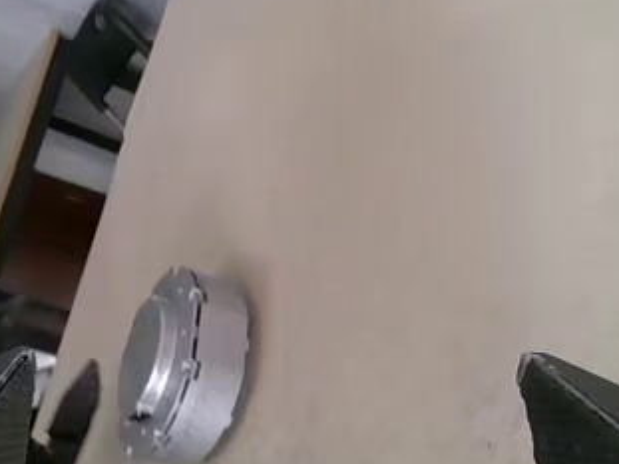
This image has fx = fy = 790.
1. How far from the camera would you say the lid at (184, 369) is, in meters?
~0.366 m
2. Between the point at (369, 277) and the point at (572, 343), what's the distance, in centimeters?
~10.5 cm
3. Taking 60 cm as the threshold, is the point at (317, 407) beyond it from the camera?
No
